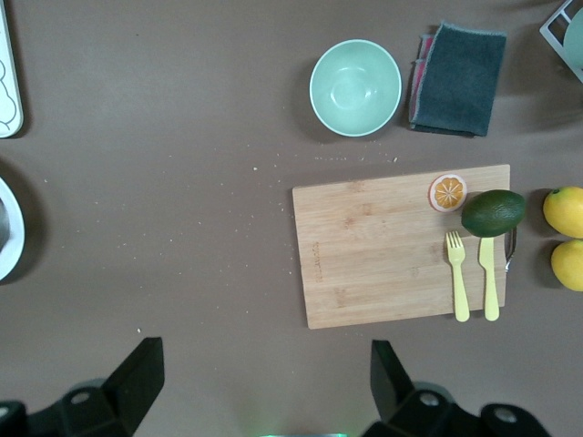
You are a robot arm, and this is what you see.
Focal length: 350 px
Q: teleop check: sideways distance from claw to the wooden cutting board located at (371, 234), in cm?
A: Right 13.4 centimeters
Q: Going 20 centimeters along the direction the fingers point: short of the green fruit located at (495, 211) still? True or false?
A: True
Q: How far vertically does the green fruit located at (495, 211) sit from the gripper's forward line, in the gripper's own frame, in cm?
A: Up 3.4 centimeters
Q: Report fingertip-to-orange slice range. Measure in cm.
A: 44.8 centimeters
